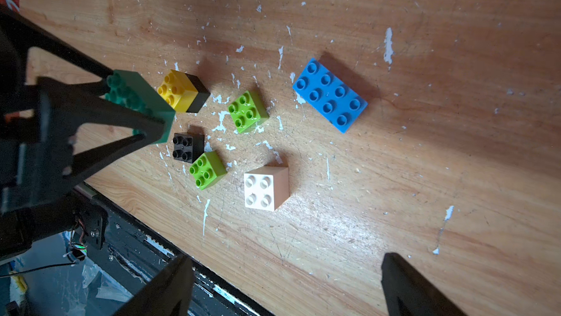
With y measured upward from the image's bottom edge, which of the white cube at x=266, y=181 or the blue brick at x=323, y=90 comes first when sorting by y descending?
The blue brick

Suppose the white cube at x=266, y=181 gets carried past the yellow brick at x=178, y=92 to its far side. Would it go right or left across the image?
Left

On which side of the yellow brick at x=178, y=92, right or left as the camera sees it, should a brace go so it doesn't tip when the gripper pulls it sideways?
Right

